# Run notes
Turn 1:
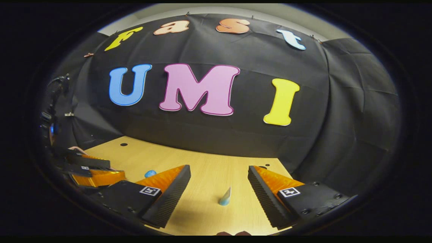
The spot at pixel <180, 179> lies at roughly 10.3 centimeters from the camera.
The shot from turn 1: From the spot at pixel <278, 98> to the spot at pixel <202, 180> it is 58.1 centimeters.
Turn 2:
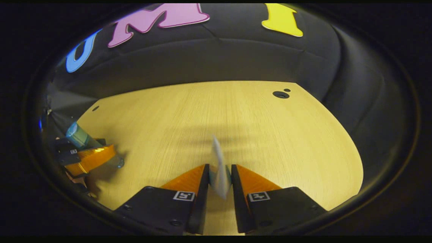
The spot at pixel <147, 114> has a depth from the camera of 29.0 centimeters.
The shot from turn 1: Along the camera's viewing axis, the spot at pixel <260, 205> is 26.5 centimeters out.
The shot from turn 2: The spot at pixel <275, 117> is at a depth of 24.4 centimeters.
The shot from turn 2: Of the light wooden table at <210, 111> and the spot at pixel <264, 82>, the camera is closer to the light wooden table at <210, 111>.
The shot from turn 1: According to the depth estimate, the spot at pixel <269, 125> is 57.4 centimeters from the camera.
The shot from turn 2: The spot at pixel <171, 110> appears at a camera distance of 29.3 centimeters.
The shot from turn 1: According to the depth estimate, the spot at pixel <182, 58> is 48.4 centimeters from the camera.
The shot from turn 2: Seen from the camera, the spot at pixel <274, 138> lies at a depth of 19.6 centimeters.
